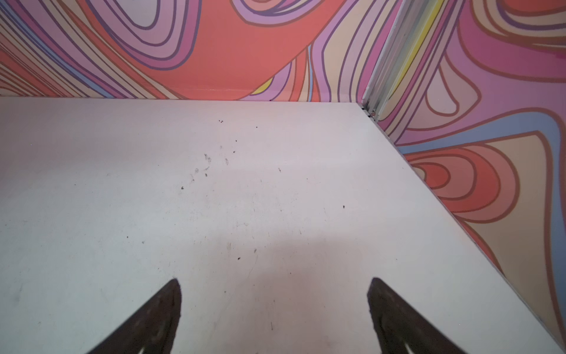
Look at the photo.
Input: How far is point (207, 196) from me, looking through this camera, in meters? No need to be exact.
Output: 0.23m
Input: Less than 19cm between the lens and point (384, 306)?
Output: yep
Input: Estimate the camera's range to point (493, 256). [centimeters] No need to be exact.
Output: 26cm
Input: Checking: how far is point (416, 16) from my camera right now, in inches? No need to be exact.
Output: 13in
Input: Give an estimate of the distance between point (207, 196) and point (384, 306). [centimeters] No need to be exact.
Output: 20cm
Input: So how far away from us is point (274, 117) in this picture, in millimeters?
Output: 357mm
